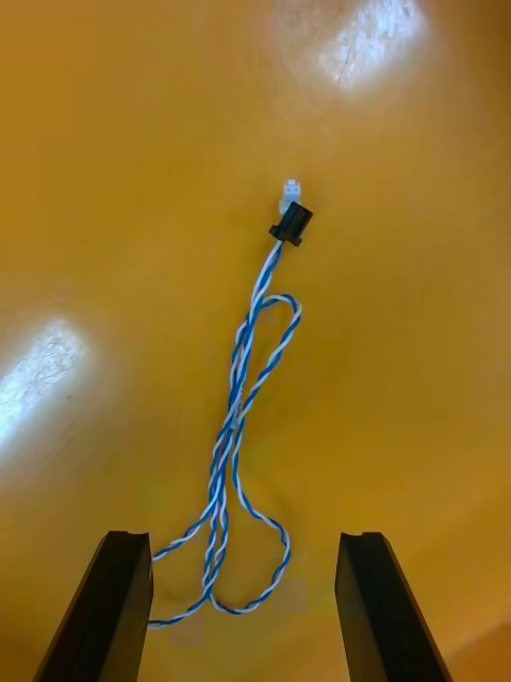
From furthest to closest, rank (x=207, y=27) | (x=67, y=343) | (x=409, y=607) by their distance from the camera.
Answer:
1. (x=67, y=343)
2. (x=207, y=27)
3. (x=409, y=607)

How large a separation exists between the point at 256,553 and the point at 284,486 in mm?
30

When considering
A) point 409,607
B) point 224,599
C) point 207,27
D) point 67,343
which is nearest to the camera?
point 409,607

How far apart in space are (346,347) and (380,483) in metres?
0.051

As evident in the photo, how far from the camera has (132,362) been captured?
0.439ft

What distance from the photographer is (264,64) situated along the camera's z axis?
0.111 metres

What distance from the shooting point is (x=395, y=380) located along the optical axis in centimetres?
13.5

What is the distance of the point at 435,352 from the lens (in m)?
0.132

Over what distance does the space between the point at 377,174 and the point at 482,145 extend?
0.098 feet

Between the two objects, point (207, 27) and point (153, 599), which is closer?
point (207, 27)

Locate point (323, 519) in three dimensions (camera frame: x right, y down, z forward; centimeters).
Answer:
(2.7, 6.3, 14.9)

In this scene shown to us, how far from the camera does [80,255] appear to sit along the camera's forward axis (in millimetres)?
125

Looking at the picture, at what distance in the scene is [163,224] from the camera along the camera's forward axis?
0.122m

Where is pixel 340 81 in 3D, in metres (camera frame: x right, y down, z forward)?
(0.025, -0.070, 0.112)

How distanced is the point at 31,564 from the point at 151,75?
0.557ft

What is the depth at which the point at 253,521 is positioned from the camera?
5.88 inches

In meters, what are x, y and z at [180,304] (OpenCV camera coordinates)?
(-0.020, -0.011, 0.129)

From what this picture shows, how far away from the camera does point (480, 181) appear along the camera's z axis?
4.65 inches

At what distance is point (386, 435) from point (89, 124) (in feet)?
0.428

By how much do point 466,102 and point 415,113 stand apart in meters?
0.014

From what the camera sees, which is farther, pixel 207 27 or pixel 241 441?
pixel 241 441

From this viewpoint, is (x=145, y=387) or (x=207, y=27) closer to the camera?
(x=207, y=27)

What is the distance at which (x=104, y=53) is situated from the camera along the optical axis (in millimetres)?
110
